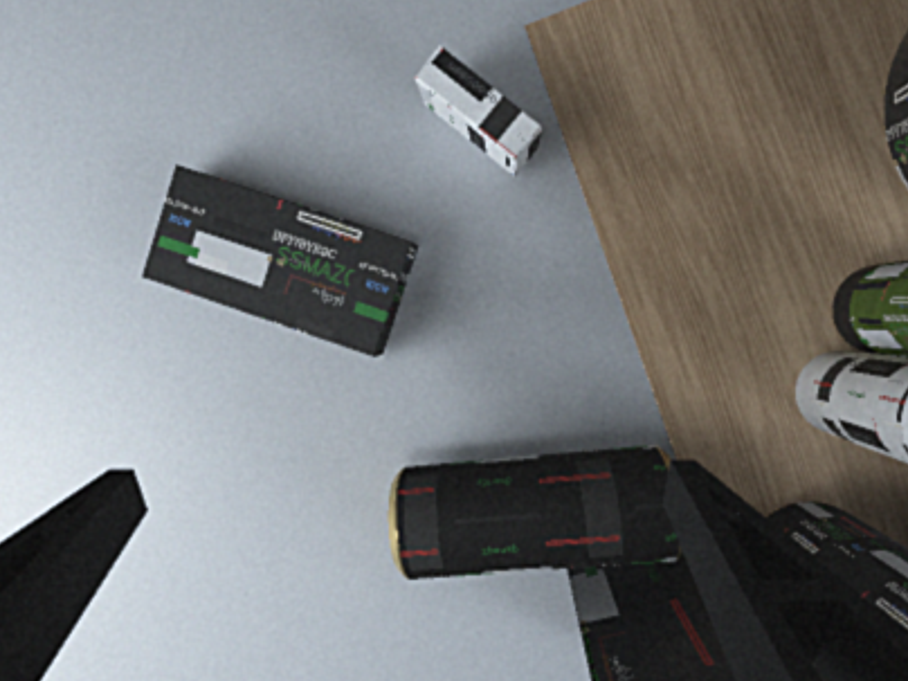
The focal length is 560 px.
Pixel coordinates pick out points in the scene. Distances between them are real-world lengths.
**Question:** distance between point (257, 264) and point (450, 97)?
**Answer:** 12.8cm

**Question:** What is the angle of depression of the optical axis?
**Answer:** 84°

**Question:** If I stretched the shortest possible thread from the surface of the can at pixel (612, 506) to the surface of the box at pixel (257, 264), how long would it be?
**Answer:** 5.7cm

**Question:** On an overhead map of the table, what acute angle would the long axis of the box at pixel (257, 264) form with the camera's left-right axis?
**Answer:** 18°

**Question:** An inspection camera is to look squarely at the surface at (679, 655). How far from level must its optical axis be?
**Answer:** 0°

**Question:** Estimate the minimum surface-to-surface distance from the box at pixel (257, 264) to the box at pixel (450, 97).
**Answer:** 6.1cm

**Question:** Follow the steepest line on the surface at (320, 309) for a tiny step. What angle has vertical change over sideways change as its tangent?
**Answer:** 0°

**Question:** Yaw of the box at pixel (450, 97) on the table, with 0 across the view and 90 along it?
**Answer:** 39°

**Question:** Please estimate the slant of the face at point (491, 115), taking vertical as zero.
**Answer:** 89°

